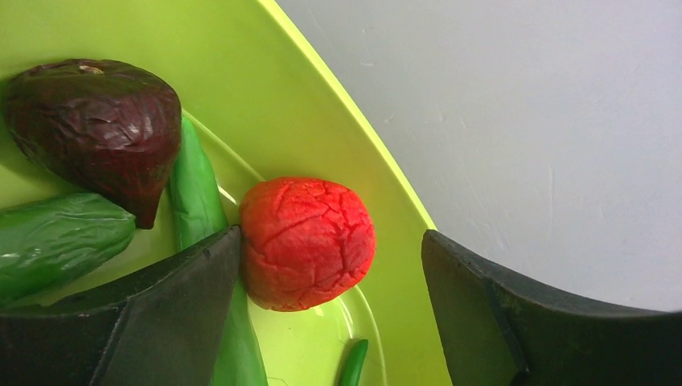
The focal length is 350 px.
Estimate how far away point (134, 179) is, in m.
0.117
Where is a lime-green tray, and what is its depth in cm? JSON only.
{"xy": [282, 125], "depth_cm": 16.4}
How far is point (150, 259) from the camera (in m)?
0.146
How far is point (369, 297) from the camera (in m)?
0.228
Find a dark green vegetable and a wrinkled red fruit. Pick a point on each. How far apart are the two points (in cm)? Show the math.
Dark green vegetable: pixel (64, 232), depth: about 10.3 cm
Wrinkled red fruit: pixel (306, 221), depth: about 14.5 cm
Gap across the image: about 7.0 cm
Depth gap = 14.5 - 10.3 = 4.2 cm
Straight-line distance = sqrt(gap across the image^2 + depth gap^2) = sqrt(7.0^2 + 4.2^2) = 8.2 cm
